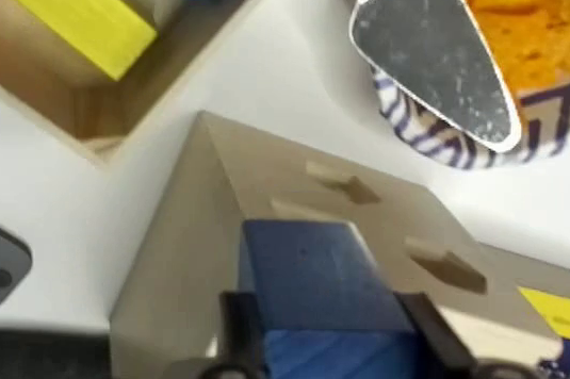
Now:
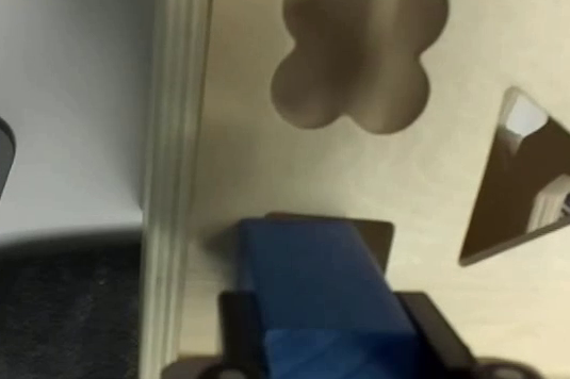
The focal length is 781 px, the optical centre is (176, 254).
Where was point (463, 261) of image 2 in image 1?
out of view
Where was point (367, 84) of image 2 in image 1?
hidden
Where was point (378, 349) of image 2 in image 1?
moved
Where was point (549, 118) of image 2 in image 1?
out of view
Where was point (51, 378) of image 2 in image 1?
out of view
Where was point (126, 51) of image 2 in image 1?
[133, 221]
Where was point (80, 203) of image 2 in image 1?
[65, 310]
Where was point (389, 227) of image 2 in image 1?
out of view
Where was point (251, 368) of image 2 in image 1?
on the gripper
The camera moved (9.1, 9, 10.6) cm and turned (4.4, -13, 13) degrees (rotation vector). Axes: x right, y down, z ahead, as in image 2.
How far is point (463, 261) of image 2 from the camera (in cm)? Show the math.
Same point in image 1: out of view, so can't triangulate
Depth by eye ≈ 21.2 cm
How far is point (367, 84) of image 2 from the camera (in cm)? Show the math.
Same point in image 1: hidden, so can't triangulate
Depth by eye ≈ 19.2 cm
